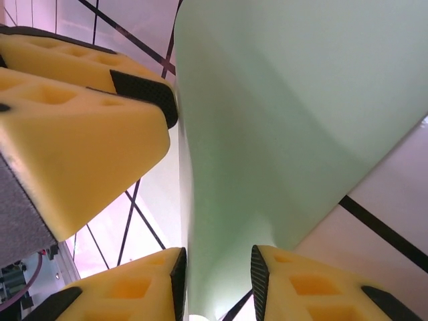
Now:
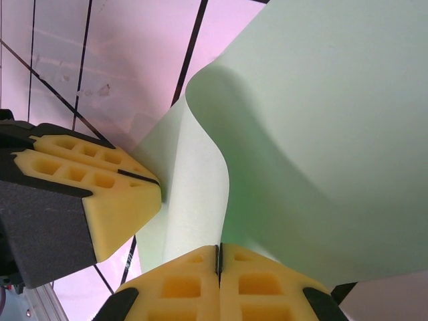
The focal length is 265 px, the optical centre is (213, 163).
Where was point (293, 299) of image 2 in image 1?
on the gripper
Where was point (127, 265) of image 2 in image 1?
[120, 256]
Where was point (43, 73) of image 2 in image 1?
hidden
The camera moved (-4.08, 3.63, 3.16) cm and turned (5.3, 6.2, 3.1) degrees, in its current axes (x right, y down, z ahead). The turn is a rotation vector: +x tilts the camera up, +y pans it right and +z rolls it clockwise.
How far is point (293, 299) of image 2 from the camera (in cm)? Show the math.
In image 1: it moves with the camera, so can't triangulate
Depth by eye: about 5.8 cm
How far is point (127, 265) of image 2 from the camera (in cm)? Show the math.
In image 1: (120, 256)
Lens distortion: small
Corrected for the turn = (120, 256) rotated by (-5.3, -6.2, -3.1) degrees = (88, 296)
Disparity in x = 88 - 127 = -39 px
Pixels from centre = 88 - 213 = -125 px
Depth = (focal length * move right - pixels from centre * move ahead) / disparity = (265 * (-4.08) - (-125) * 3.16) / (-39) = (-1081.2 - (-395)) / (-39) = -686.2 / (-39) = 17.6 cm
